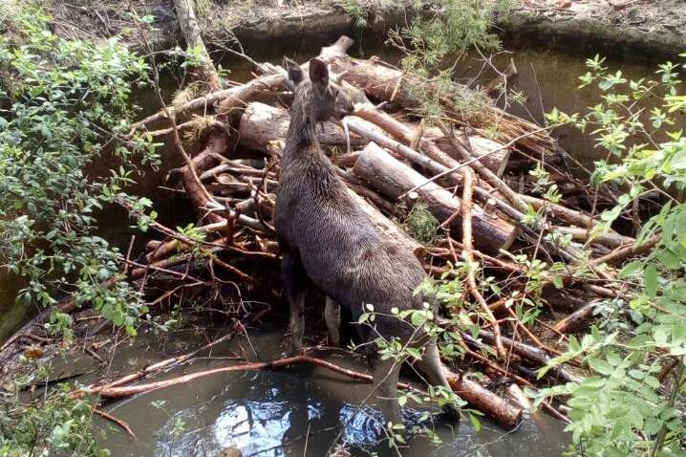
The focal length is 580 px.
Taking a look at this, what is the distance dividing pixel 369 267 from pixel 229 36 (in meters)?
4.99

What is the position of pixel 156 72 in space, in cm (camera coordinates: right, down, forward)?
(-170, -142, 524)

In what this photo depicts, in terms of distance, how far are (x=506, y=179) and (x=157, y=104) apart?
185 inches

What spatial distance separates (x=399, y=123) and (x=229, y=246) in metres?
2.71

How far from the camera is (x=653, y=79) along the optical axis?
7.70 metres

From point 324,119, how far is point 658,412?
12.6 ft

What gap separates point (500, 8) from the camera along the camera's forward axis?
8.41 m

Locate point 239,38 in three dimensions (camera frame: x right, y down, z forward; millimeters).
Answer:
(-1550, -2836, 8617)

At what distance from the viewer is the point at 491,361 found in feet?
17.0

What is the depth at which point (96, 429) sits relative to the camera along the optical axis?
15.3 feet

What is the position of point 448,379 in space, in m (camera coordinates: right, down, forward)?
(0.91, 1.30, 4.97)

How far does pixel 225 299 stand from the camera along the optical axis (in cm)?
629

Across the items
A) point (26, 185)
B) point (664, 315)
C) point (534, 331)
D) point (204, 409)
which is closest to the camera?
point (664, 315)

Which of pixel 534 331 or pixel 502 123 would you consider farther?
pixel 502 123

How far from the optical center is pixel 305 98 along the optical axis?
5285mm

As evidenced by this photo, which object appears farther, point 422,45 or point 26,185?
point 422,45

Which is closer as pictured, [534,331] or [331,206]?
[331,206]

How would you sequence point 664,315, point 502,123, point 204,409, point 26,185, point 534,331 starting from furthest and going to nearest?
point 502,123 > point 534,331 > point 204,409 > point 26,185 > point 664,315

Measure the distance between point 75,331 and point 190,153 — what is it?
9.26ft

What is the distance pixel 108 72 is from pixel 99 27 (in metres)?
4.62

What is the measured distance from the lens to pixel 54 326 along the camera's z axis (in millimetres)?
4082

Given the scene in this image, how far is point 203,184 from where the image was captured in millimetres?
7184

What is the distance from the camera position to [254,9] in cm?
887
